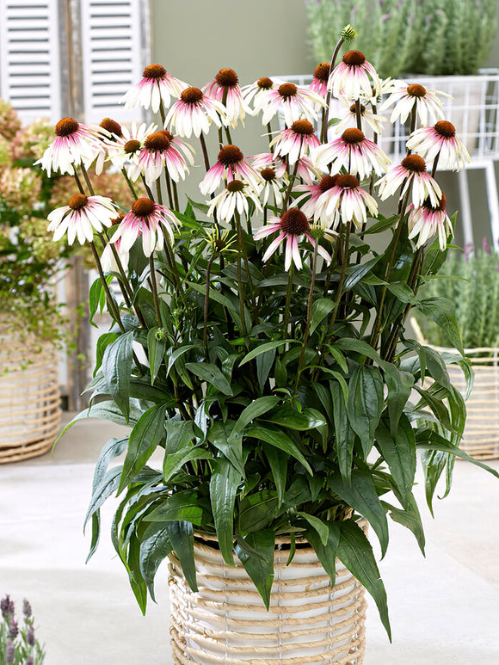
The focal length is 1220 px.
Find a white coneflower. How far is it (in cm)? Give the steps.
Position in the image: (352, 154)
Edges: (315, 150), (389, 158)
Size in pixels = √((389 - 315)² + (158 - 150)²) = 74 px
True size ≈ 7.8 cm
Depth = focal length · true size / size in pixels = 1220 · 7.8 / 74 = 128.6 cm
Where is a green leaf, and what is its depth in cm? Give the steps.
Position in the image: (362, 565)
Edges: (342, 522), (391, 640)
Size in pixels = √((391 - 342)² + (640 - 522)²) = 128 px
True size ≈ 14.4 cm
Depth = focal length · true size / size in pixels = 1220 · 14.4 / 128 = 137.2 cm
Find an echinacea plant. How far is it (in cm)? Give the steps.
Position in the image: (265, 323)
Edges: (265, 77), (265, 602)
Size in pixels = 602 - 77 = 525 px
True size ≈ 59.1 cm
Depth = focal length · true size / size in pixels = 1220 · 59.1 / 525 = 137.3 cm
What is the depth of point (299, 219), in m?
1.289
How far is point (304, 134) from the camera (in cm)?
132.1
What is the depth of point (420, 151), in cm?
130.5
